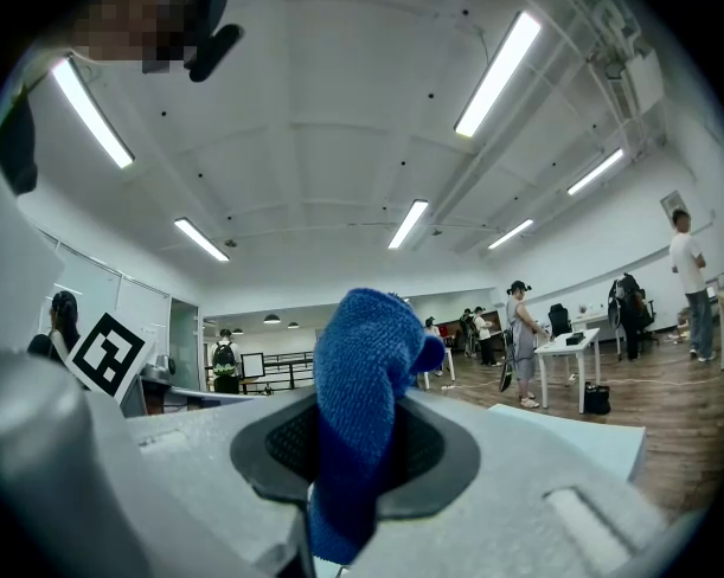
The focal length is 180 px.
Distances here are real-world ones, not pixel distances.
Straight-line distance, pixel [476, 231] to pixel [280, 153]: 4.44 metres.
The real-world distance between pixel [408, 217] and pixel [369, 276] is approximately 1.98 metres.
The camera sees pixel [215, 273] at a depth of 3.37 metres.
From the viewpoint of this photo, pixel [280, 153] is 1.94 metres away.
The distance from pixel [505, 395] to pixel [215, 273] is 6.02 metres.
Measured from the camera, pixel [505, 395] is 2.04 metres away.
